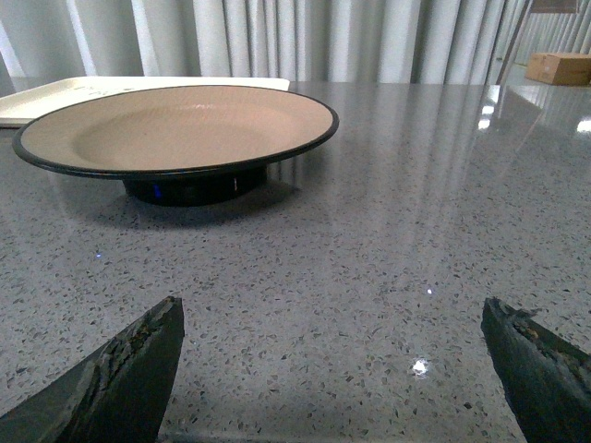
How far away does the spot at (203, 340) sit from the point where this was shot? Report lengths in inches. 6.1 in.
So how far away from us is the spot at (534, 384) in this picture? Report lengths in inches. 3.2 in.
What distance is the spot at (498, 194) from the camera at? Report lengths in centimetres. 28.1 cm.
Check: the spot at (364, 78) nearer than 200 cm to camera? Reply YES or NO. YES.
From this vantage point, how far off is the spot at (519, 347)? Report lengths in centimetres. 8.5 cm.
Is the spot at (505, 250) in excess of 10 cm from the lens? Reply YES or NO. YES.
